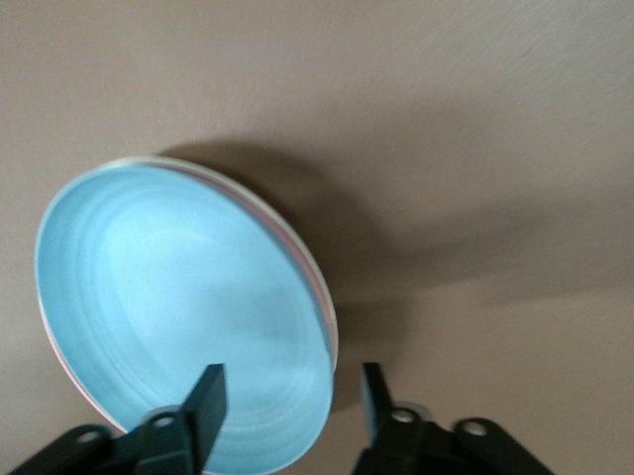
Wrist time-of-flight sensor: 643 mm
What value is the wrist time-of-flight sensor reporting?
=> The wrist time-of-flight sensor is reporting 643 mm.
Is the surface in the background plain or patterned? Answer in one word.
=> Plain
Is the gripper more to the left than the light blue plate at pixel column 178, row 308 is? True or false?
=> False.
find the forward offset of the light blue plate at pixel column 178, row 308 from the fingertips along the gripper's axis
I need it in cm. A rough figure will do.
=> About 8 centimetres.
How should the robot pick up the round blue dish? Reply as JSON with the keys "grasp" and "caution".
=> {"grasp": "pinch the rim with one finger on each side of it", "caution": "close gently and keep it level, as other dishes may be stacked with it"}
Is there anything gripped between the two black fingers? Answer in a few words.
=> Nothing gripped between them
